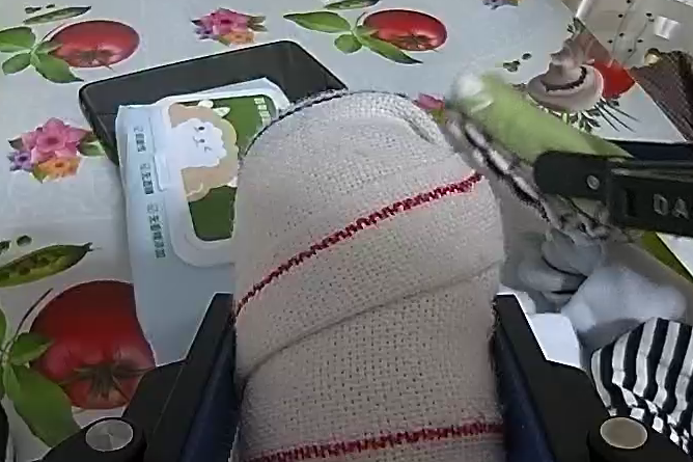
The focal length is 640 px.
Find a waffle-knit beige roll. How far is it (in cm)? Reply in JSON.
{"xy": [368, 284], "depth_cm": 9.3}
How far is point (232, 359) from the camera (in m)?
0.10
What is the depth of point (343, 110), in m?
0.11
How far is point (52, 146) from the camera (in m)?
0.34
